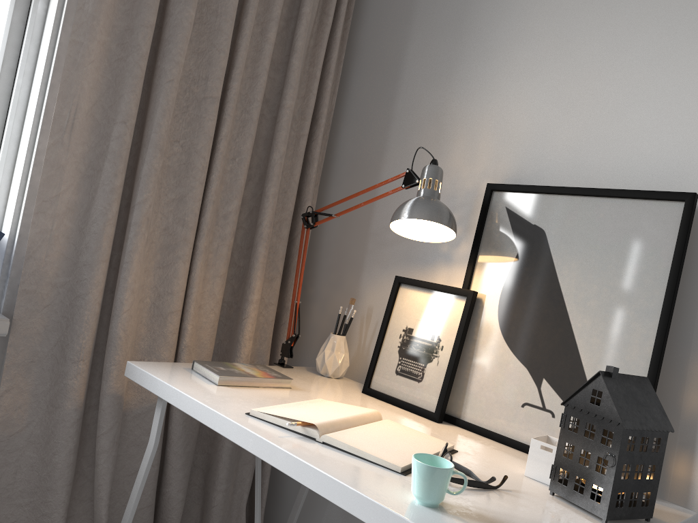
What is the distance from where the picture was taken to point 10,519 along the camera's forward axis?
1528mm

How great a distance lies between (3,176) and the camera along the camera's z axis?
1.55 meters

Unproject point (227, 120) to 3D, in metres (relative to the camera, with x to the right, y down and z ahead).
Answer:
(-0.35, -0.40, 1.75)

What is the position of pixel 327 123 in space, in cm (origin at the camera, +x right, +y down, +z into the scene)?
(-7, -45, 202)

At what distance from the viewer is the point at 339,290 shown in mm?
1958

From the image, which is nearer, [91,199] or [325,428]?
[325,428]

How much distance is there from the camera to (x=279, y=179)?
186 cm

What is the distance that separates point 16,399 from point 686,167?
5.42ft

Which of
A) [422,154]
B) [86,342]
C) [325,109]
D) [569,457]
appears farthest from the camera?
[325,109]

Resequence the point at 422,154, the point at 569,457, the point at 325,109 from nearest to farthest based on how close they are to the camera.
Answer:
the point at 569,457 < the point at 422,154 < the point at 325,109

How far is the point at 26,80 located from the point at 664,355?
65.2 inches

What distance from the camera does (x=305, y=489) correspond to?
1821mm

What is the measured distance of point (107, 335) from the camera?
1622mm

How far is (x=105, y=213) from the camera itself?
1.52 m

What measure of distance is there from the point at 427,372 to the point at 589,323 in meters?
0.42

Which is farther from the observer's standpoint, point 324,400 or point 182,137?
point 182,137

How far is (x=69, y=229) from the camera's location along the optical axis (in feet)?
4.99

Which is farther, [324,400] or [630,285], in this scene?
[324,400]

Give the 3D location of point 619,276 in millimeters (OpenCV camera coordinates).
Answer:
(579, 36, 1295)

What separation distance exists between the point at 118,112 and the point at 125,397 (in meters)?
0.76

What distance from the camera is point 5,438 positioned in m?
1.50

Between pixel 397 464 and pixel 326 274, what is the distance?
1033 mm

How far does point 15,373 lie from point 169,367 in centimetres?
38
